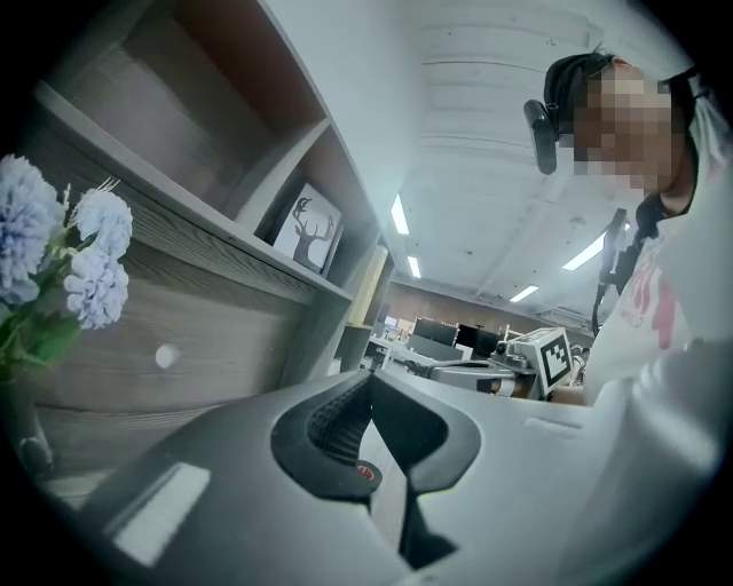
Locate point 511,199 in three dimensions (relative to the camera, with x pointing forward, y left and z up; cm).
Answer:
(164.2, -175.3, 108.3)

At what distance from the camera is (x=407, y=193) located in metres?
2.317

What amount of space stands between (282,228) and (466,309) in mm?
5274

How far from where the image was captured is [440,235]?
116.66 inches

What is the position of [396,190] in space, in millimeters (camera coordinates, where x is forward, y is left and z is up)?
(858, -148, 524)

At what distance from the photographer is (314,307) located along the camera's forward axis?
46.4 cm

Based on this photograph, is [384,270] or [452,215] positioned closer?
[384,270]

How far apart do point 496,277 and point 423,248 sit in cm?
185.5

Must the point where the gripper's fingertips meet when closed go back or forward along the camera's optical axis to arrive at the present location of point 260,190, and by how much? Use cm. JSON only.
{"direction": "forward", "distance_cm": 6.0}

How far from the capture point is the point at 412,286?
17.107 ft

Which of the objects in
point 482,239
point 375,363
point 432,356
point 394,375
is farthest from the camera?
point 375,363

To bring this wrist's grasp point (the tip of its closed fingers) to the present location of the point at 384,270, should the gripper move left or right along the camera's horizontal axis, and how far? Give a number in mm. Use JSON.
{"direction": "right", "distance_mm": 53}

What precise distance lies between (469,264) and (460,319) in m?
1.822

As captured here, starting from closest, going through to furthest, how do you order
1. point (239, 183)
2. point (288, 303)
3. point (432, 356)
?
point (239, 183), point (288, 303), point (432, 356)

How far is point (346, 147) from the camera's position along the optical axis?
9.65 inches

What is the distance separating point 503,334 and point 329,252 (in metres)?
5.364

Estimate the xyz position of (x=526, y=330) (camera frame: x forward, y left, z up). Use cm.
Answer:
(386.5, -448.5, -123.6)

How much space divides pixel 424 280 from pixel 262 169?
17.281 feet

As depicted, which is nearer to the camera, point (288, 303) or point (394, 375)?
point (394, 375)

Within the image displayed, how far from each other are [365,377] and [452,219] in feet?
9.545

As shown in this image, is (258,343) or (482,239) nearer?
(258,343)

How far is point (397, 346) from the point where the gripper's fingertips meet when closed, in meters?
2.535

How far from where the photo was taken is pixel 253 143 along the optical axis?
0.675ft

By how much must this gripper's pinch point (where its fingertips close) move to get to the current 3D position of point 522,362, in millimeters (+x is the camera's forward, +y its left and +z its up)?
(53, -183, -40)

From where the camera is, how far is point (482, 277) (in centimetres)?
376.8

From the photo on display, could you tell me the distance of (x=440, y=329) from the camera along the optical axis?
241.5 cm

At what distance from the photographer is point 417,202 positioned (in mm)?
2406
